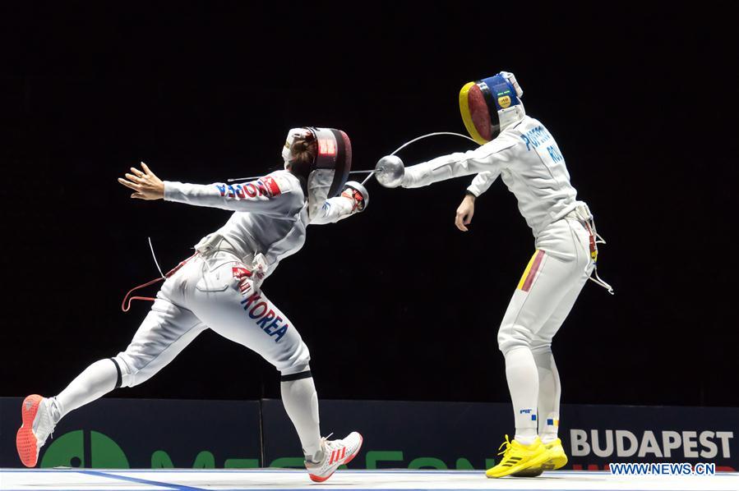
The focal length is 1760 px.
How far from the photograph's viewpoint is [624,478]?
5520 millimetres

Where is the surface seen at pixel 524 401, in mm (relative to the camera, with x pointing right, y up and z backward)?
(480, -484, -5426)

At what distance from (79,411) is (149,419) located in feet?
1.12

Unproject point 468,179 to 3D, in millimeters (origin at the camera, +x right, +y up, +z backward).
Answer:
(648, 431, -11445)

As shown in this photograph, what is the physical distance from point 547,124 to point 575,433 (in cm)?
294

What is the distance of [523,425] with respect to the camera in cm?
542

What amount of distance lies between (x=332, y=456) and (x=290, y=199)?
75 centimetres

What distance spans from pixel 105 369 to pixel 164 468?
283 cm

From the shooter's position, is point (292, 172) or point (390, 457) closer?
point (292, 172)

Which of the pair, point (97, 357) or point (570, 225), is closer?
point (570, 225)

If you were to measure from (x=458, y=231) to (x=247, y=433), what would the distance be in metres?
3.20

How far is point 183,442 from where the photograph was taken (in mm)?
7957

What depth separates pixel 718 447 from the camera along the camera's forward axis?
28.3ft

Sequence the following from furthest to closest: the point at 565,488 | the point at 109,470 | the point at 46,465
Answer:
the point at 46,465 > the point at 109,470 > the point at 565,488

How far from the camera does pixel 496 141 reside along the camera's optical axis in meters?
5.82

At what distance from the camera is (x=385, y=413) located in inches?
330

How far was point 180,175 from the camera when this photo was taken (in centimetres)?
995

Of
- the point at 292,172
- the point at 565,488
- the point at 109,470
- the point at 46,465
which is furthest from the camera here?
the point at 46,465

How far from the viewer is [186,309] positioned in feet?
16.8

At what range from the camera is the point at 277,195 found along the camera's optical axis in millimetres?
4867

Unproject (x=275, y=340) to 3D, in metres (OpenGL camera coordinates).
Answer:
(-0.26, -0.26, -4.90)

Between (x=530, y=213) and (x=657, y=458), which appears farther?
(x=657, y=458)

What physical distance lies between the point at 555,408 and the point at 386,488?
4.56ft
